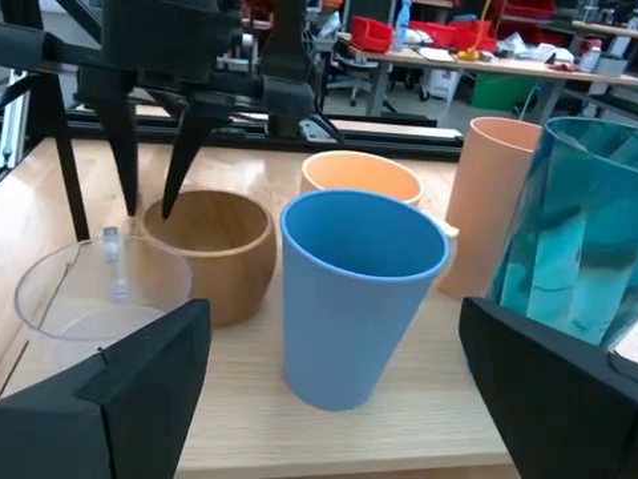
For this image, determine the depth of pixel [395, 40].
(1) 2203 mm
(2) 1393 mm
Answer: 1
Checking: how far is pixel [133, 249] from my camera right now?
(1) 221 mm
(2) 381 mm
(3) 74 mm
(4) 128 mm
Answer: 1
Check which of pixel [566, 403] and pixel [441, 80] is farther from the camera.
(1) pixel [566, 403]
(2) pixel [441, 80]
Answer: 2
